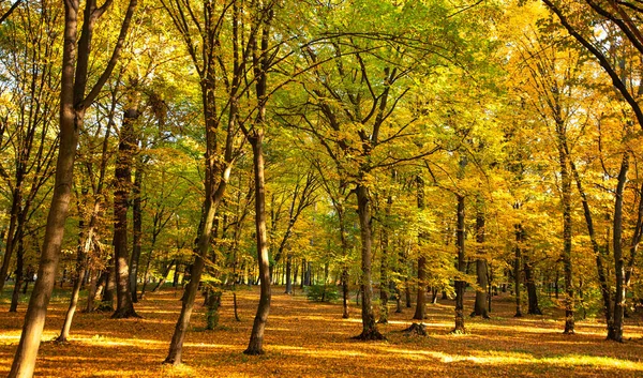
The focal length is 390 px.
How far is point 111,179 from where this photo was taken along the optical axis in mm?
12805

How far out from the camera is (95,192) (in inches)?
480

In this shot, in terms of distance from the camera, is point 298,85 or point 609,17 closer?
point 609,17

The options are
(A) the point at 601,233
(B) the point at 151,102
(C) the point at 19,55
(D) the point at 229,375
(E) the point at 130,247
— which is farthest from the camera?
(E) the point at 130,247

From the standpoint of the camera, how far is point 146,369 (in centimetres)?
805

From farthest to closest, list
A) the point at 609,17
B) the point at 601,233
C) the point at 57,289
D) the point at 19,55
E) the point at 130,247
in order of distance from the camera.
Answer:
1. the point at 57,289
2. the point at 130,247
3. the point at 601,233
4. the point at 19,55
5. the point at 609,17

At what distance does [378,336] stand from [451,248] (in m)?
6.73

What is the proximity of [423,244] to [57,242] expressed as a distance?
591 inches

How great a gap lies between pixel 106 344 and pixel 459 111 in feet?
42.0

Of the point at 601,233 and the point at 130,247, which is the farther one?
the point at 130,247

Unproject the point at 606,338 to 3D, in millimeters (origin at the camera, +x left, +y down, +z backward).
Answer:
(-11738, 6190, -16234)

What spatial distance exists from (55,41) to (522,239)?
92.1ft

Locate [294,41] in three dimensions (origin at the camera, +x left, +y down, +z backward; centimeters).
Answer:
(65, -354, -941)

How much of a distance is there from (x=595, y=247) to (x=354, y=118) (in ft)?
41.8

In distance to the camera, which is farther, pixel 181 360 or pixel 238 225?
pixel 238 225

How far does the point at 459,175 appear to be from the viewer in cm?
1912

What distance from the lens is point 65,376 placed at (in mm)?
7184

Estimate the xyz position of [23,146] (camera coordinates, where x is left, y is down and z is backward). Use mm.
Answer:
(7780, -1117, -10258)

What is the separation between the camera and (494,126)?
1469 centimetres

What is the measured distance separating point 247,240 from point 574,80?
17.9 metres

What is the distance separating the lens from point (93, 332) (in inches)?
511

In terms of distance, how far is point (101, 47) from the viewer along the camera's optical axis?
11.5 meters

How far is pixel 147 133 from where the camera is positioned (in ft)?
54.0
